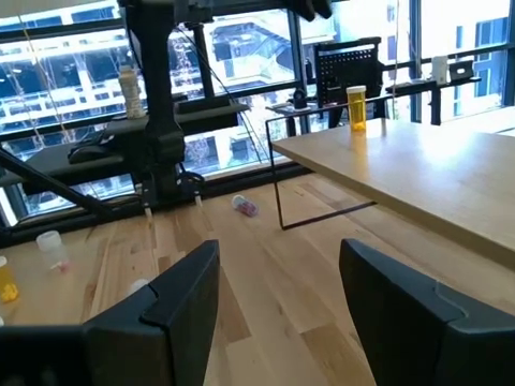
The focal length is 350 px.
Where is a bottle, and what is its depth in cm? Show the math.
Position in the image: (48, 241)
Endpoints: (44, 232), (64, 271)
Size in the image = √((64 − 44)² + (271 − 232)²) = 44 px
True size ≈ 7.0 cm
Distance = focal length × true size ÷ size in the image = 350 × 7.0 ÷ 44 = 55.7 cm
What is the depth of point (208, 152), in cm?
307.0
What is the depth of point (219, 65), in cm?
332.9
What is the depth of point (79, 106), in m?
3.13
